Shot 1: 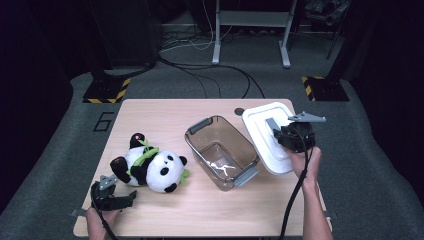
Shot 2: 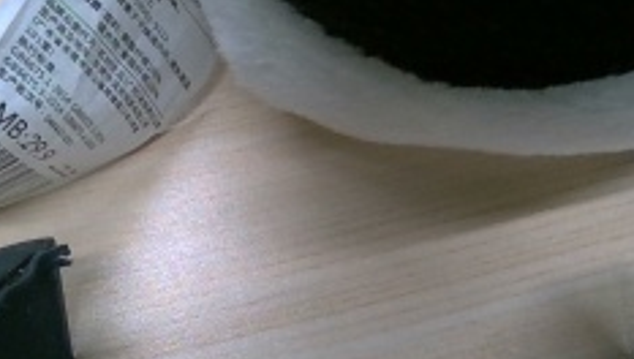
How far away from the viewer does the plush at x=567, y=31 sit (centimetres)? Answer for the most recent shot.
5.4 centimeters
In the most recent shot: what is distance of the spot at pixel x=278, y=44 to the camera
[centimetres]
7.4 centimeters
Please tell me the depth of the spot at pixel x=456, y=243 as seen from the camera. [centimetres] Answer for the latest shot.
10.9 centimeters
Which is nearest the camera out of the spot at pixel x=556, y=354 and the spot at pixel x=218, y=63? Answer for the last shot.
the spot at pixel x=556, y=354
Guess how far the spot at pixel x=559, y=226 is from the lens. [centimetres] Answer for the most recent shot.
11.1 centimeters
